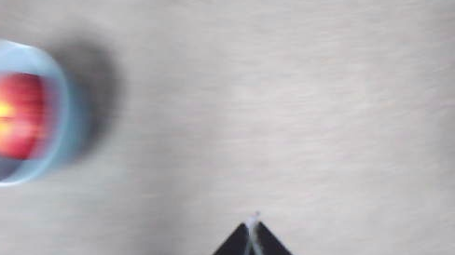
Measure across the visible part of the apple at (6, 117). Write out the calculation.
Physical size: about 6.8 cm
Edges: (6, 73), (6, 156)
Apparent size = 156 - 73 = 83 px
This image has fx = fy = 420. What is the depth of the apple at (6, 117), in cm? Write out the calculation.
Distance from the camera = focal length * physical size / apparent size = 420 * 6.8 / 83 = 34.4 cm
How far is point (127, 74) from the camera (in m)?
0.376
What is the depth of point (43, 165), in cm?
33.0
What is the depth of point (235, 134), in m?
0.330
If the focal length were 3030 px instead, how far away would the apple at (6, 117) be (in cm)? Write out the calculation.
Distance from the camera = focal length * physical size / apparent size = 3030 * 6.8 / 83 = 248.2 cm
